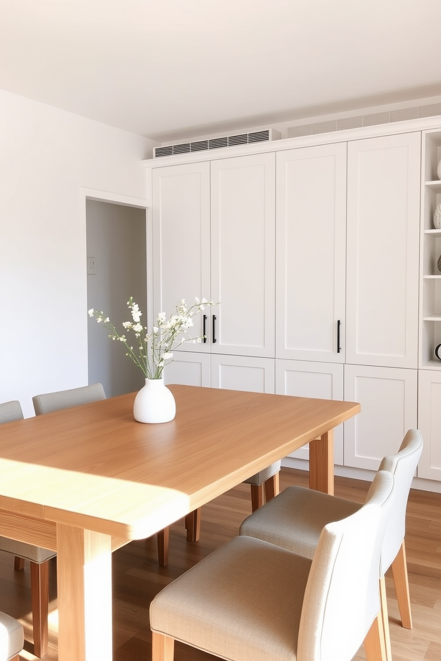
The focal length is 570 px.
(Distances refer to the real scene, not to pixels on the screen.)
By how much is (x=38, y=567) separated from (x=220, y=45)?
103 inches

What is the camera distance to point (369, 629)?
1.59 meters

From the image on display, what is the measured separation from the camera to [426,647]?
2.06 meters

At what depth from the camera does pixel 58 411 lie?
2.41m

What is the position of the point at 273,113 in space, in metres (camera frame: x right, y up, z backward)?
(0.39, 1.61, -4.27)

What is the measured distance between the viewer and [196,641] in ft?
4.61

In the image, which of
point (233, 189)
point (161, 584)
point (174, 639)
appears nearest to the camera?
point (174, 639)

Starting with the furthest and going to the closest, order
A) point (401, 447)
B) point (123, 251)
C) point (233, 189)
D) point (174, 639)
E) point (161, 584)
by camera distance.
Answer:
point (123, 251) → point (233, 189) → point (161, 584) → point (401, 447) → point (174, 639)

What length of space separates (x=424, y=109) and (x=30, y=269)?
2889 millimetres

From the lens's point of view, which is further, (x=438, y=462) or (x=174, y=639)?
(x=438, y=462)

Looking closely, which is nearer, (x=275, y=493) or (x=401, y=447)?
(x=401, y=447)

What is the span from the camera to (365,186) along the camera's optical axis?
388cm

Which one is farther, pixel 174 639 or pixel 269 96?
pixel 269 96

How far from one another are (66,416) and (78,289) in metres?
2.10

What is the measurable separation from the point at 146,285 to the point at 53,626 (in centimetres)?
343

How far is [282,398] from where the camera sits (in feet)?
8.94

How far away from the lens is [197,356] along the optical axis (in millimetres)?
4672

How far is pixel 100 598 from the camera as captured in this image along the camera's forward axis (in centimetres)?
133

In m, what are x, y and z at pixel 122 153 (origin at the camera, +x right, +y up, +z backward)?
(-0.79, 1.44, -4.63)

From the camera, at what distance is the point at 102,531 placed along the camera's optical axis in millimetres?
1204

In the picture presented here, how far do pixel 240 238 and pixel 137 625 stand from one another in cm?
292

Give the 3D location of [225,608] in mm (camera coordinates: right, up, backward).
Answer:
(13, -682, -1404)

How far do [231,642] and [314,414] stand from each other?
110 cm
